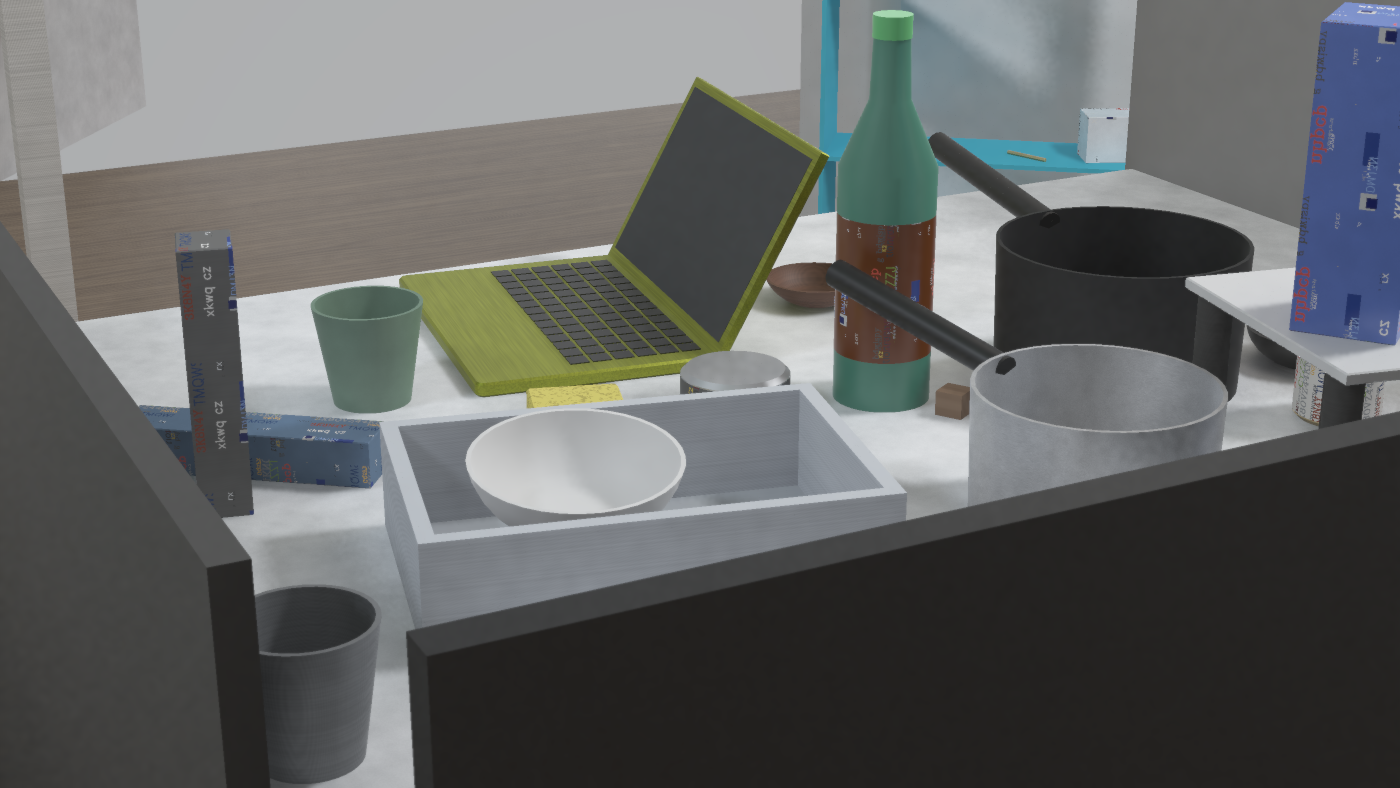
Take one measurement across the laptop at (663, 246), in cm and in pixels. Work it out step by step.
Real span ≈ 33.7 cm
Edges: (466, 380), (812, 146)
Span in pixels = sqrt((812 - 466)^2 + (380 - 146)^2) = 418 px
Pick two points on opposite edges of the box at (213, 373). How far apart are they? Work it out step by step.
Real span ≈ 3.6 cm
Edges: (187, 376), (242, 371)
Span in pixels = sqrt((242 - 187)^2 + (376 - 371)^2) = 55 px
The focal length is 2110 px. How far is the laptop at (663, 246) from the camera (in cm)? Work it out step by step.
Distance = focal length * real span / span in pixels = 2110 * 33.7 / 418 = 170.1 cm
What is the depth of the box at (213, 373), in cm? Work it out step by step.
Distance = focal length * real span / span in pixels = 2110 * 3.6 / 55 = 138.1 cm
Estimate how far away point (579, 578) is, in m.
1.257
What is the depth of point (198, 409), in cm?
141.0
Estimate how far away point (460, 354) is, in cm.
171.7
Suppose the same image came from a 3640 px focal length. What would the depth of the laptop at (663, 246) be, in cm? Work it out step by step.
Distance = focal length * real span / span in pixels = 3640 * 33.7 / 418 = 293.5 cm
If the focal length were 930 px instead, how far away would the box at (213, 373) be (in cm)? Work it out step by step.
Distance = focal length * real span / span in pixels = 930 * 3.6 / 55 = 60.9 cm
